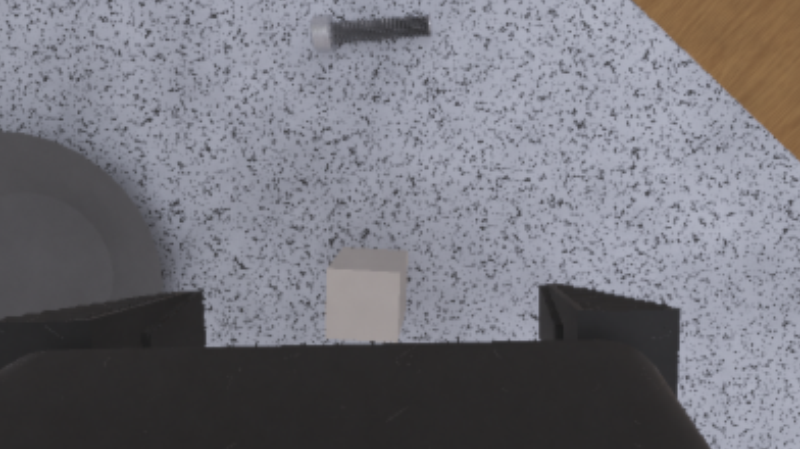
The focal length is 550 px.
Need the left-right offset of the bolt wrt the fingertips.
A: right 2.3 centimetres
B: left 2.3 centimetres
B
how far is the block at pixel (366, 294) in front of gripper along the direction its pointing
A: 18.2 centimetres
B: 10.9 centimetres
B
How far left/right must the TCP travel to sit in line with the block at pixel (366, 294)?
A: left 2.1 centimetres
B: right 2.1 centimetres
A
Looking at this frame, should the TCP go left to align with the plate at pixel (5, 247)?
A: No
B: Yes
B
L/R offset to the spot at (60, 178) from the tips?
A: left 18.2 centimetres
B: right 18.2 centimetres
A
